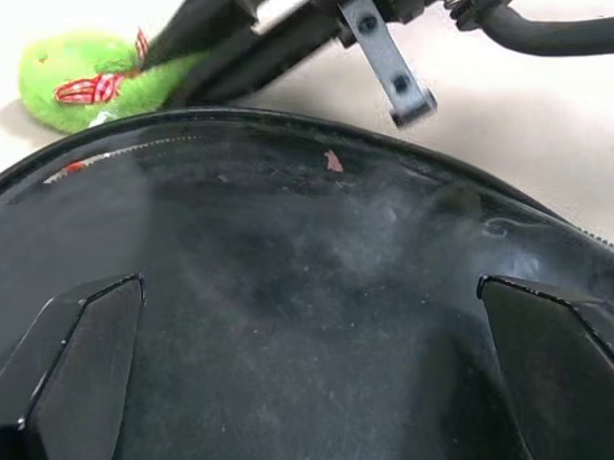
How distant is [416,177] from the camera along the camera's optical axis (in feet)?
0.466

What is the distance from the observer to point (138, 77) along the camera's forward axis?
173mm

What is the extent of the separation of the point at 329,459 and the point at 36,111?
0.503 ft

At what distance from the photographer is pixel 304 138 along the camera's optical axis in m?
0.150

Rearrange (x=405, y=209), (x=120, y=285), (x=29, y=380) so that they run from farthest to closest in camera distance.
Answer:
1. (x=405, y=209)
2. (x=120, y=285)
3. (x=29, y=380)

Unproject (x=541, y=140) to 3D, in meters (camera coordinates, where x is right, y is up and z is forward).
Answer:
(0.075, 0.029, 0.170)

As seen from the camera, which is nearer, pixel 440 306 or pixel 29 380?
pixel 29 380

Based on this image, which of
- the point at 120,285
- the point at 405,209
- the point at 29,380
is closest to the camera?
the point at 29,380

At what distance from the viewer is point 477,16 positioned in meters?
0.133

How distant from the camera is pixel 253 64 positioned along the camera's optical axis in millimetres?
172

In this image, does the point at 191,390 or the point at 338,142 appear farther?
the point at 338,142

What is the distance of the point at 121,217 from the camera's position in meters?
0.134

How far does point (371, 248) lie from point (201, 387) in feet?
0.178

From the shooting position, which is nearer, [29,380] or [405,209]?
[29,380]

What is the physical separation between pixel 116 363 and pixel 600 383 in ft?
0.251

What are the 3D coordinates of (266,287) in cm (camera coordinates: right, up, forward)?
(-1.0, -1.4, 12.1)

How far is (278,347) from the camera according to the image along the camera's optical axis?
11.0 cm

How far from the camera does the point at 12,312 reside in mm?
114

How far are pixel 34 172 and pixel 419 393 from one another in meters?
0.115

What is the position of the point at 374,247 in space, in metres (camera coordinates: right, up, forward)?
(0.017, -0.004, 0.130)

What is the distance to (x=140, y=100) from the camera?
174mm

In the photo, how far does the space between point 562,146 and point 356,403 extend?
0.115 metres

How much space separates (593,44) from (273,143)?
0.083 metres
